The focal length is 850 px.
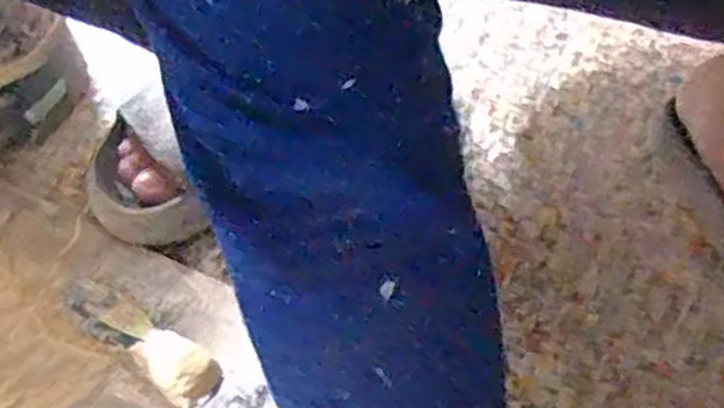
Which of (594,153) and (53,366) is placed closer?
(53,366)

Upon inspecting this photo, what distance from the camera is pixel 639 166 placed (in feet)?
1.99

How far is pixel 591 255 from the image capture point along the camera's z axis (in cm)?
57.4

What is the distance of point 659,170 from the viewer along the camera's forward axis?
60.1 cm

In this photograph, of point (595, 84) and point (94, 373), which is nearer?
point (94, 373)

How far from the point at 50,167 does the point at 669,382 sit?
1.485ft

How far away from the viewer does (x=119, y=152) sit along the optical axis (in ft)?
1.95

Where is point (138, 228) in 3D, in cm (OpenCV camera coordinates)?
(-15.1, 1.6, 57.2)

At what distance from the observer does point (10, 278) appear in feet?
1.86

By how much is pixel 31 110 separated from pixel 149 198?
0.401 ft

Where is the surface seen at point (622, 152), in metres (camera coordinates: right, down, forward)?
(0.189, -0.037, 0.615)

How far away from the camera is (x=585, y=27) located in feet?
2.24

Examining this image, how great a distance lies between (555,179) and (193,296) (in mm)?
267

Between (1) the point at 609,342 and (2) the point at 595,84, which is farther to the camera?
(2) the point at 595,84

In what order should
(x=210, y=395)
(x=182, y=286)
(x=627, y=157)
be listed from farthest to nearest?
(x=627, y=157) > (x=182, y=286) > (x=210, y=395)

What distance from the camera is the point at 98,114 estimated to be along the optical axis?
0.66 meters

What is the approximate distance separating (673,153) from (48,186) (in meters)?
0.45

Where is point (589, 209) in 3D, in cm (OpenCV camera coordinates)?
(15.9, 0.4, 59.5)

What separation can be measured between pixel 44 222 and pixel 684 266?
1.438 feet

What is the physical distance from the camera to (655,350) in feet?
1.74

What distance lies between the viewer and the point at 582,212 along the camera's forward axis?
595mm

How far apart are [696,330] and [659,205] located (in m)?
0.09

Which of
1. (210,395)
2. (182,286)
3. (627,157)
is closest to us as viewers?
(210,395)
